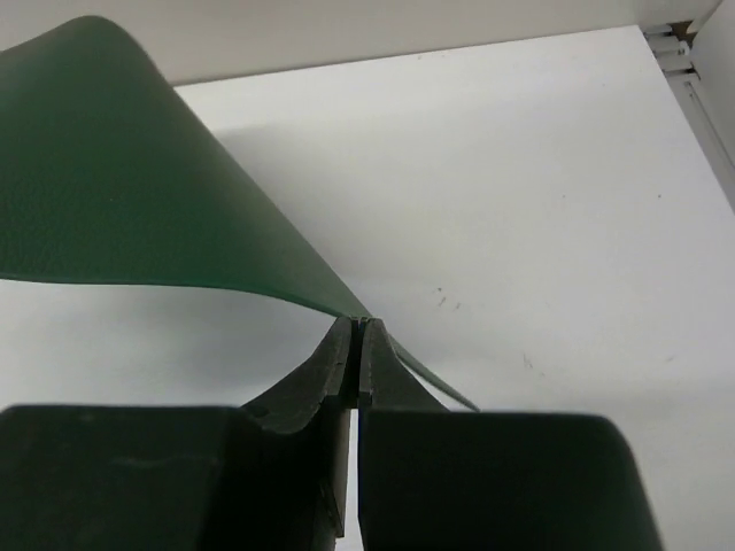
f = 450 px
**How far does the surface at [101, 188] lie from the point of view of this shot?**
The camera is 0.175 m from the surface at [101, 188].

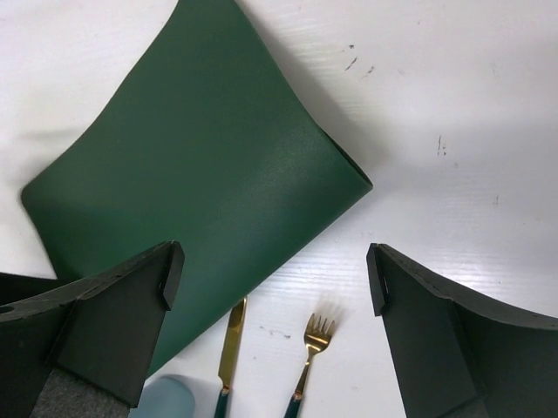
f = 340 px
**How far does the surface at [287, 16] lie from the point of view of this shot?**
The camera is 0.248 m from the surface at [287, 16].

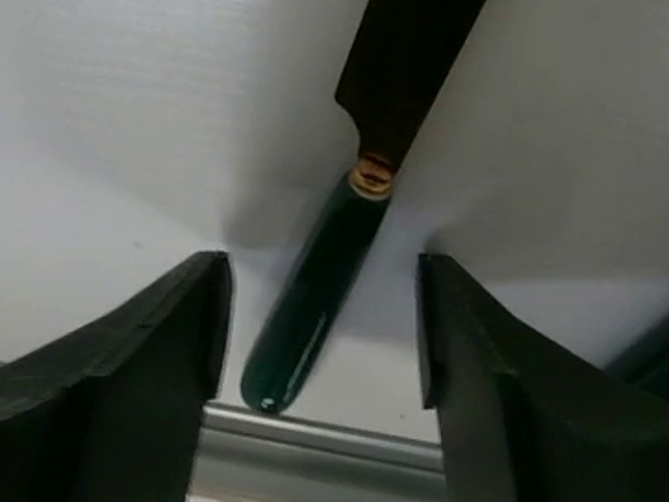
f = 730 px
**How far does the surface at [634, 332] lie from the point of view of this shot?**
The camera is 0.149 m from the surface at [634, 332].

